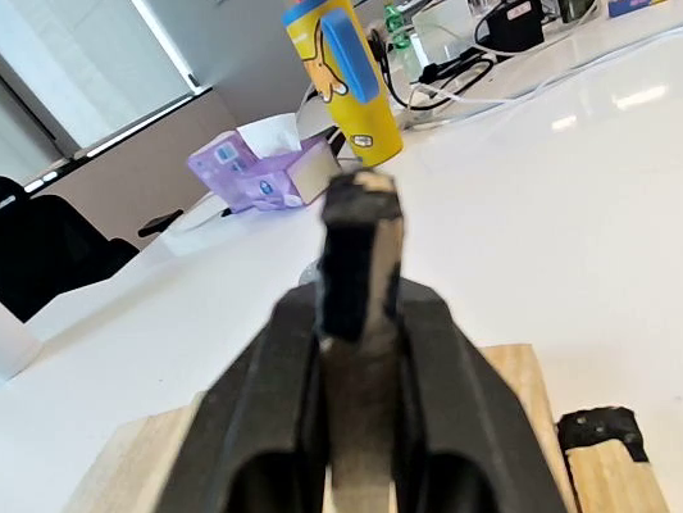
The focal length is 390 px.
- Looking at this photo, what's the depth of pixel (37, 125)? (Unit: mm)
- 1785 mm
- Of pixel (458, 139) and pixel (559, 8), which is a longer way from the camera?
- pixel (559, 8)
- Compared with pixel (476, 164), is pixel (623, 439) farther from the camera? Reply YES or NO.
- NO
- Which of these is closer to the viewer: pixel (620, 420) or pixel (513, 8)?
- pixel (620, 420)
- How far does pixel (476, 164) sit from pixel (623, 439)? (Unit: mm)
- 306 mm
